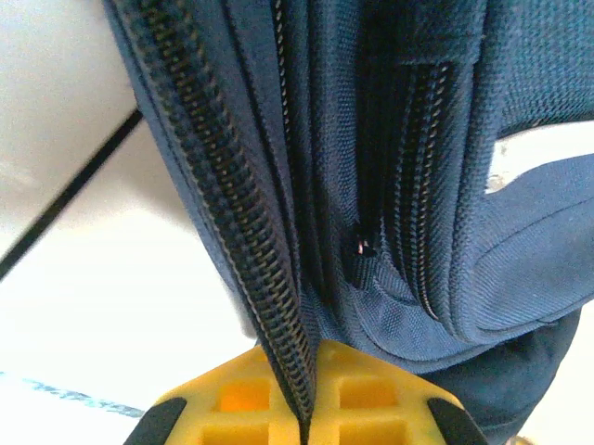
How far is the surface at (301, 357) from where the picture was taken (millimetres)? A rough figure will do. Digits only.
64
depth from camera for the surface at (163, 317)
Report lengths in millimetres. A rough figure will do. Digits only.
128
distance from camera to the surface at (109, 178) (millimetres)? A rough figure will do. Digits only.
106
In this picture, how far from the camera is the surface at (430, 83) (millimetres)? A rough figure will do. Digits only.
74
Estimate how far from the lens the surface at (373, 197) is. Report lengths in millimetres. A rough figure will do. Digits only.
96
